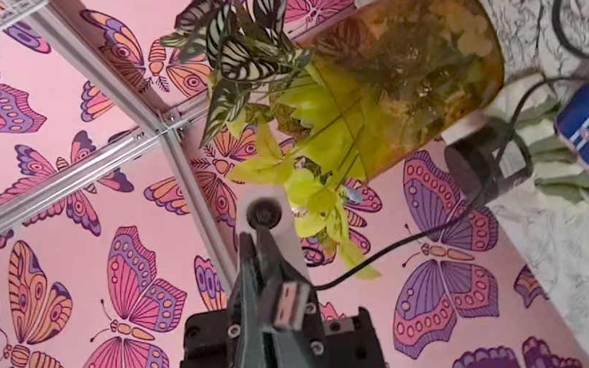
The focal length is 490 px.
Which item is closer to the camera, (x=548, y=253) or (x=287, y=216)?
(x=287, y=216)

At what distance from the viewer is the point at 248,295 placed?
0.635 feet

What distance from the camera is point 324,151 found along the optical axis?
1.536 feet

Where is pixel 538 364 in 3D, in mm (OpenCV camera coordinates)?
(355, 242, 733)

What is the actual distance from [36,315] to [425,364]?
644mm

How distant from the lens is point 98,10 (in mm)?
600

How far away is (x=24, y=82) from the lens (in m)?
0.65

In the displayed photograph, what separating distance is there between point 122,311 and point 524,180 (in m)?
0.65

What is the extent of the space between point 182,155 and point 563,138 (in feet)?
2.04

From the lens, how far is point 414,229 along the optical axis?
795 mm

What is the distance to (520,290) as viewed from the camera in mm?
757

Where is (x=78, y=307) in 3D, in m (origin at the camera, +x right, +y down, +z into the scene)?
(-0.367, 0.192, 0.841)

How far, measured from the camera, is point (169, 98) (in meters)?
0.84

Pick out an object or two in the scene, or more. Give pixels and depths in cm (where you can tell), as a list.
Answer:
- USB plug (286, 306): 18.9 cm
- black cable (368, 261)

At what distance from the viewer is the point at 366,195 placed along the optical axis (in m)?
0.82

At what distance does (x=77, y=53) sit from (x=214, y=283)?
401 millimetres

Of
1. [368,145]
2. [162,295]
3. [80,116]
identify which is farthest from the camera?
[162,295]

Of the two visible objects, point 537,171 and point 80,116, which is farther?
point 80,116
